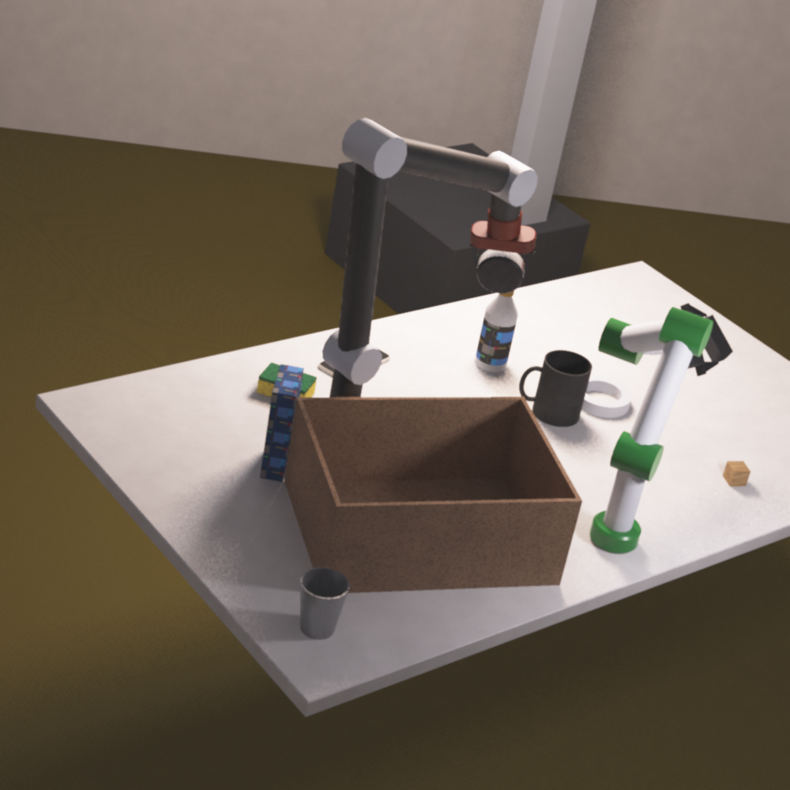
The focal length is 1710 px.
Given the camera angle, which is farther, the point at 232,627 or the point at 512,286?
the point at 512,286

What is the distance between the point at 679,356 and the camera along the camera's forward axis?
2.785 metres

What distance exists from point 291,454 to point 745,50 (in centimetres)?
326.7

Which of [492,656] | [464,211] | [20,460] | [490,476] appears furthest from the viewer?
[464,211]

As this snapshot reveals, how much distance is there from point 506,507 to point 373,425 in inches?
12.83

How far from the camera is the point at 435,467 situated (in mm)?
2952

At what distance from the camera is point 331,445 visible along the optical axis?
112.97 inches

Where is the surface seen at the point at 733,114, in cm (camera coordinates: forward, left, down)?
(569.4, -113.0, -93.5)

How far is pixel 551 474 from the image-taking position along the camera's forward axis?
2.785 m

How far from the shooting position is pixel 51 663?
3469mm

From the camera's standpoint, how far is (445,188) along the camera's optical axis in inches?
196.17

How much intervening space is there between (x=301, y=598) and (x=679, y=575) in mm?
711

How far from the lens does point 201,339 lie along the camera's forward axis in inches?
182.56

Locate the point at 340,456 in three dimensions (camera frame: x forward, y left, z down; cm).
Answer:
(288.7, 9.2, 10.4)

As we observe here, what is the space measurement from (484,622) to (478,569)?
9.1 cm

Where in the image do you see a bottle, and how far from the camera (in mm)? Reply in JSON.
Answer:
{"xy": [497, 333], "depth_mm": 3270}

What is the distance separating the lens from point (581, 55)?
463.5 centimetres

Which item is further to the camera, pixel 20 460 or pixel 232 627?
pixel 20 460
